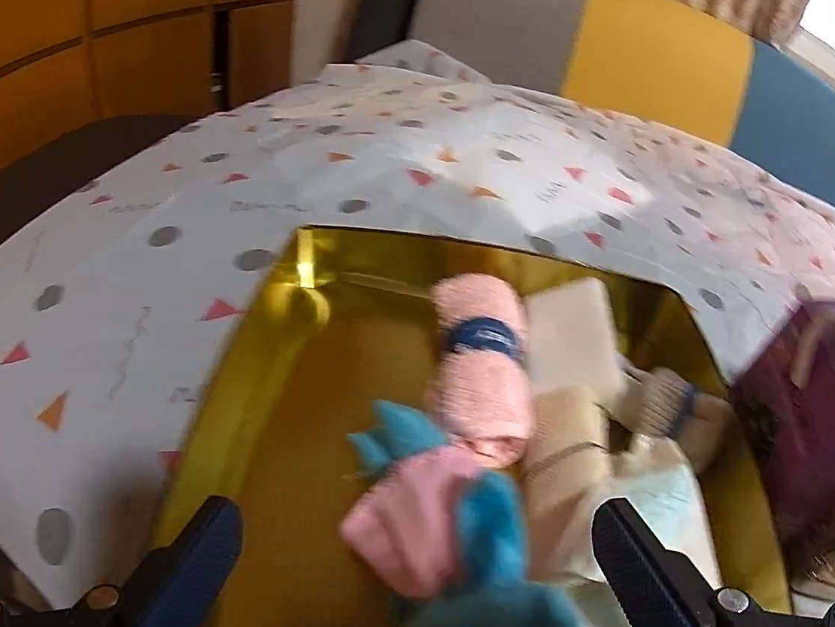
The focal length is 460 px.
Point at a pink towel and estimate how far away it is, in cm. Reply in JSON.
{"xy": [480, 391], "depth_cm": 22.3}
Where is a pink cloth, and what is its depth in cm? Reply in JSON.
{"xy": [421, 564], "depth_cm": 16.3}
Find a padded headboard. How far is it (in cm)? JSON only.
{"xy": [601, 41], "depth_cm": 74.5}
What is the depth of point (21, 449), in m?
0.20
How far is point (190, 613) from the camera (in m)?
0.08
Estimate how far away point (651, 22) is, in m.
0.68
